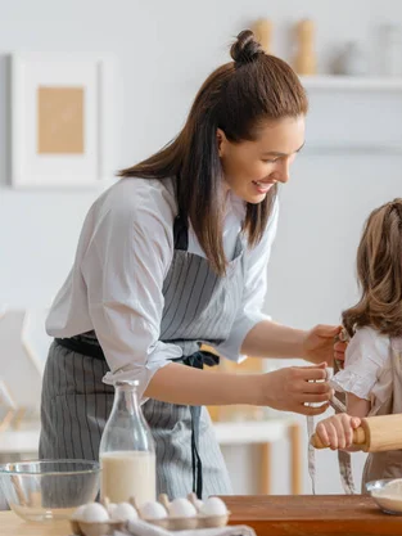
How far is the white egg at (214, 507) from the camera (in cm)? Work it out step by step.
Endpoints: (200, 511), (228, 511)
Actual size ≈ 4.6 cm
Apparent size = 228 − 200 = 28 px
Focal length ≈ 2090 px
Distance = focal length × actual size / apparent size = 2090 × 4.6 / 28 = 343.4 cm
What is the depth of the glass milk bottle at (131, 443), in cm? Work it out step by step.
Endpoints: (125, 380), (128, 501)
Actual size ≈ 19.9 cm
Apparent size = √((128 − 125)² + (501 − 380)²) = 121 px
Distance = focal length × actual size / apparent size = 2090 × 19.9 / 121 = 343.7 cm
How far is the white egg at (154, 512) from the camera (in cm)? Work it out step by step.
Endpoints: (138, 511), (166, 511)
Actual size ≈ 4.5 cm
Apparent size = 166 − 138 = 28 px
Distance = focal length × actual size / apparent size = 2090 × 4.5 / 28 = 335.9 cm
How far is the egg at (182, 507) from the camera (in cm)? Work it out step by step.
Endpoints: (167, 509), (196, 509)
Actual size ≈ 4.5 cm
Apparent size = 196 − 167 = 29 px
Distance = focal length × actual size / apparent size = 2090 × 4.5 / 29 = 324.3 cm
